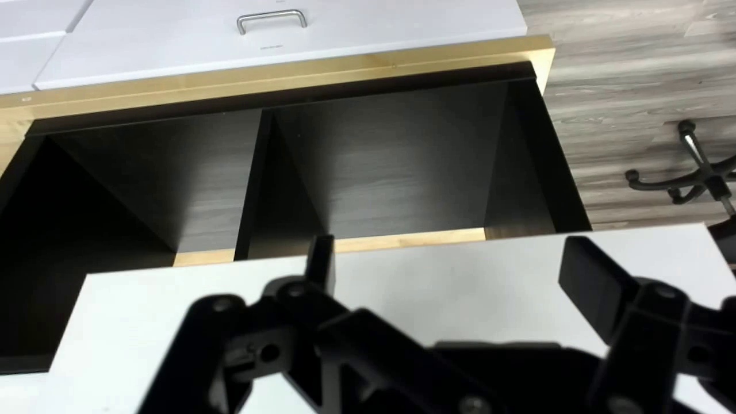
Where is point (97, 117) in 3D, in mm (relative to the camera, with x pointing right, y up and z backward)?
(-417, 140, -644)

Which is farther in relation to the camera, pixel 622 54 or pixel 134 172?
pixel 622 54

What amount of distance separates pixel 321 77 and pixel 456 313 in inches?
19.37

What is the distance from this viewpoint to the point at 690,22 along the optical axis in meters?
1.554

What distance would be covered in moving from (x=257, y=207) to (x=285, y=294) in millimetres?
420

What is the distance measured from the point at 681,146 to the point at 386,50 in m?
2.154

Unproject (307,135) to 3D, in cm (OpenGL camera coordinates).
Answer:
(-9.9, 11.3, -65.9)

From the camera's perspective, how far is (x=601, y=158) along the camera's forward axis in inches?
86.15

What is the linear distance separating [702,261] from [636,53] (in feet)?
5.968

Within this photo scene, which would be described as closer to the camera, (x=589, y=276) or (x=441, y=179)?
(x=589, y=276)

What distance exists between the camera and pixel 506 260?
8.37 inches

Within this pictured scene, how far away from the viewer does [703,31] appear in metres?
1.593

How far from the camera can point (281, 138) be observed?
2.123ft

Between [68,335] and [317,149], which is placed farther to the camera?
[317,149]

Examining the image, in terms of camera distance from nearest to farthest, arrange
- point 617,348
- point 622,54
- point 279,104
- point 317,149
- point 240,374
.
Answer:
point 617,348
point 240,374
point 279,104
point 317,149
point 622,54

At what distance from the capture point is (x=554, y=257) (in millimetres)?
211

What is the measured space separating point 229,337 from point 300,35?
64.4 centimetres

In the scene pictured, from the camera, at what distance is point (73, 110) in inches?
25.41

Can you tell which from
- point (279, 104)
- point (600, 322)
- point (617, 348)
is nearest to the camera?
point (617, 348)

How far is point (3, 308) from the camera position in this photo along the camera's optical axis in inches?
21.26

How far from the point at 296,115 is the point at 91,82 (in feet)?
1.092

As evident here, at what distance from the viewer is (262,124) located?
1.977ft

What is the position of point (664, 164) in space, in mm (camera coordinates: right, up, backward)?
(1557, 235, -2236)
